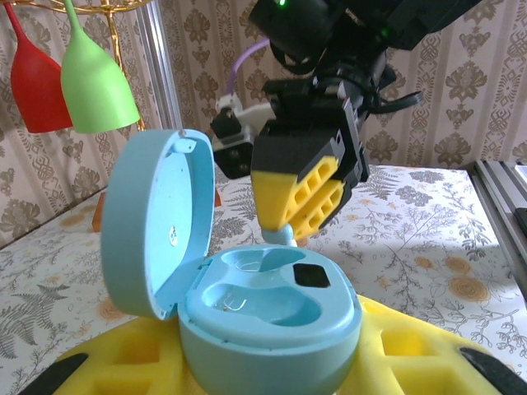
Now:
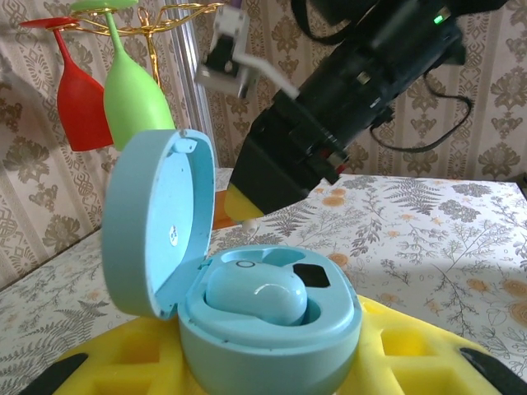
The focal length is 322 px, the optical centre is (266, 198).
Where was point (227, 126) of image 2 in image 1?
[196, 112]
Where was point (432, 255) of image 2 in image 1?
[386, 236]
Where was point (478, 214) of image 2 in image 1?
[430, 199]
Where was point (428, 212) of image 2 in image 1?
[385, 197]
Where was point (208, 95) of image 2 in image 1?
[176, 80]
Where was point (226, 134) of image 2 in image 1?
[194, 120]
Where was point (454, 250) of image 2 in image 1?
[406, 232]
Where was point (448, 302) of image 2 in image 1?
[396, 278]
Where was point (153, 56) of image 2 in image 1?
[114, 37]
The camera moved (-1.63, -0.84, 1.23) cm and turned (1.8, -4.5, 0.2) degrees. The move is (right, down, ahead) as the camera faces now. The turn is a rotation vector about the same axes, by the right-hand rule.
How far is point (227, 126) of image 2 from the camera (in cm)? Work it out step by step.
In image 1: (196, 112)
Lens distortion: small
Corrected for the turn = (196, 112) rotated by (-1.8, 4.5, -0.2) degrees = (222, 124)
Disparity in x = 222 - 227 = -5 px, too small to triangulate
Estimated depth: about 84.8 cm
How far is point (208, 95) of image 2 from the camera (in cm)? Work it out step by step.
In image 1: (176, 80)
Lens distortion: small
Corrected for the turn = (176, 80) rotated by (-1.8, 4.5, -0.2) degrees = (203, 94)
Disparity in x = 203 - 208 = -5 px, too small to triangulate
Estimated depth: about 83.1 cm
